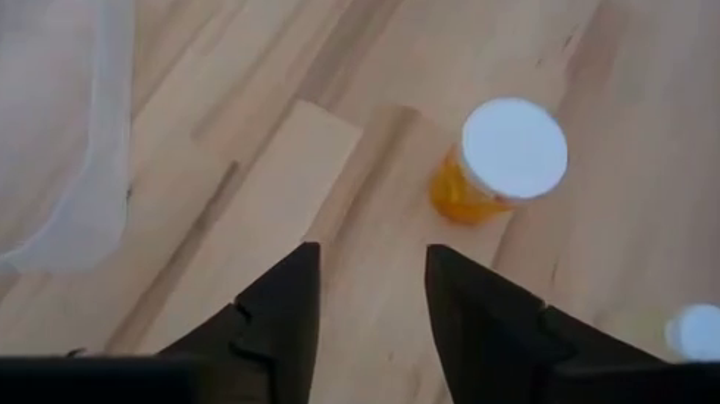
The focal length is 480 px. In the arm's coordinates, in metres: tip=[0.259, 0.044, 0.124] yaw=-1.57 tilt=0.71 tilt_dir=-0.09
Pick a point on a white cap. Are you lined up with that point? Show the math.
White cap: pixel (513, 154)
Where the gripper would land if it went straight down: (336, 320)
Error right in the image ~ 0.068 m
Error up in the image ~ 0.061 m
Image right, in the arm's axes = (cos(yaw), sin(yaw)) = (cos(-1.57), sin(-1.57)) = (0.001, -1.000)
Image up, in the arm's axes = (-sin(yaw), cos(yaw)) = (1.000, 0.001)
Move = error right * image right + error up * image up = 0.068 * (0.001, -1.000) + 0.061 * (1.000, 0.001) = (0.061, -0.068) m
New position = tip + move = (0.259, 0.044) + (0.061, -0.068) = (0.320, -0.024) m
Length of the move = sqrt(0.061**2 + (-0.068)**2) = 0.091 m
Lined up (within 0.02 m)? 0.091 >= 0.02, so no
